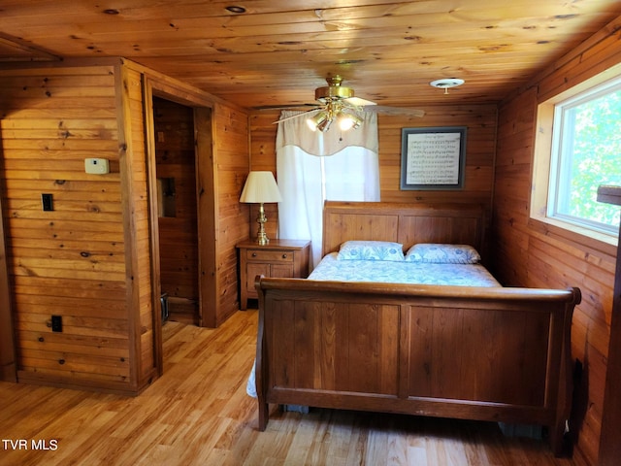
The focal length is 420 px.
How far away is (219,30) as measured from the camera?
194 centimetres

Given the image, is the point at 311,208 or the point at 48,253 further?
the point at 311,208

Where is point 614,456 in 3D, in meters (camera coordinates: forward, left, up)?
(1.11, -0.81, -0.59)

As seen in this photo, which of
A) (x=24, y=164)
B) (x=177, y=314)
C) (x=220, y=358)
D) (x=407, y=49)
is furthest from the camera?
(x=177, y=314)

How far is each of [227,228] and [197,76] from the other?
5.09 feet

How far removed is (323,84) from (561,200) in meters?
1.85

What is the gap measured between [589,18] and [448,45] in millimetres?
609

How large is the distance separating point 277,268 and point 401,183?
152cm

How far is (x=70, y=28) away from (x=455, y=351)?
2.42m

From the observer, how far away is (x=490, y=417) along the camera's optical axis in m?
2.12

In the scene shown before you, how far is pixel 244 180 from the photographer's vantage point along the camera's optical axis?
4422 millimetres

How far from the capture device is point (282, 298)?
2.24m

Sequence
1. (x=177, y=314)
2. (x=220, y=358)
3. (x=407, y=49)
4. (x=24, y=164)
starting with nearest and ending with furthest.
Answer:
(x=407, y=49) < (x=24, y=164) < (x=220, y=358) < (x=177, y=314)

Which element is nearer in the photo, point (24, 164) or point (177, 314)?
point (24, 164)

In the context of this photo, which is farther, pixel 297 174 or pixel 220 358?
pixel 297 174

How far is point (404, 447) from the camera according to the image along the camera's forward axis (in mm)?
2174

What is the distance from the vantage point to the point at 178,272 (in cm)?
402

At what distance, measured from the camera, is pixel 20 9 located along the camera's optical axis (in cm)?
171

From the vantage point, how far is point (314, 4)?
1630mm

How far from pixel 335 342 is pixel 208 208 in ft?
6.67

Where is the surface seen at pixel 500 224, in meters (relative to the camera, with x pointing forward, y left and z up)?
(3.81, -1.73, 0.08)

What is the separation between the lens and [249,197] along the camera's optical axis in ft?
13.6

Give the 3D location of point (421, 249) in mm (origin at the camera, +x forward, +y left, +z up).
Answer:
(3791, -1005, -145)
